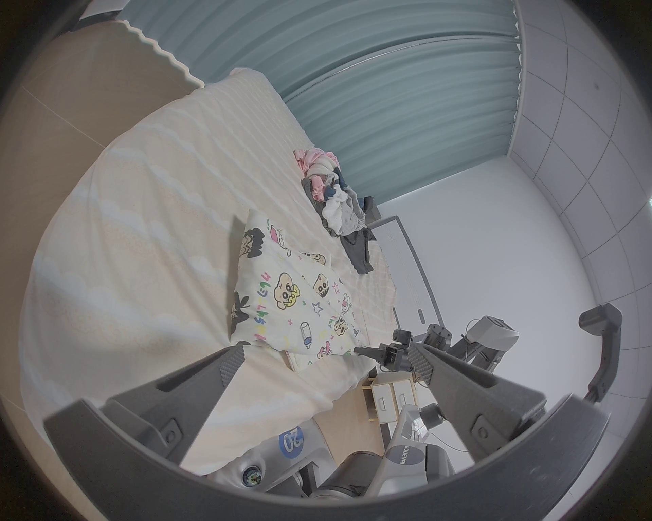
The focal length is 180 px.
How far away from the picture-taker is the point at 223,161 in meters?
0.252

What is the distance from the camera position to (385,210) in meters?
2.254

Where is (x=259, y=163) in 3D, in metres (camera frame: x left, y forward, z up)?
(0.154, 0.363, 0.225)

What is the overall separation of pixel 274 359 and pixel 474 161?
298.5 centimetres

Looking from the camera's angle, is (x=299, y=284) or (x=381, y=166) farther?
(x=381, y=166)

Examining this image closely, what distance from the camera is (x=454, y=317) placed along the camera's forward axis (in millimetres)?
1473

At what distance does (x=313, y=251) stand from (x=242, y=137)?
331mm

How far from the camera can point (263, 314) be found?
17.2 centimetres

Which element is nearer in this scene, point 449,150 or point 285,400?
point 285,400

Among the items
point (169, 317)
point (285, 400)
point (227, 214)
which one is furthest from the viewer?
point (227, 214)

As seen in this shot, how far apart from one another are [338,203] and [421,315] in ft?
5.104

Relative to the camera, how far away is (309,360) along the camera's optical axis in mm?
240

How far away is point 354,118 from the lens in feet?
4.105

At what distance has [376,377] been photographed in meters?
1.562

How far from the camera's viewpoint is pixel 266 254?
0.656 feet

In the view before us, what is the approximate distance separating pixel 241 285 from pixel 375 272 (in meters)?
1.395

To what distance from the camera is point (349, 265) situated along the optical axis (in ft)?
2.414

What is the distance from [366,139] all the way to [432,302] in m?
1.739

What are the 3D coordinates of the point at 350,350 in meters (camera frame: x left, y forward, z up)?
(-0.052, 0.344, -0.189)

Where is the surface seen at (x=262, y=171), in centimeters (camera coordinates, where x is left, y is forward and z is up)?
(14.5, 36.5, 20.5)

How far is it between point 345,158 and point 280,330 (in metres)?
1.835

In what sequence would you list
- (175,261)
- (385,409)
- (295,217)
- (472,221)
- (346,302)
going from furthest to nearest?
(472,221) > (385,409) > (295,217) > (346,302) > (175,261)
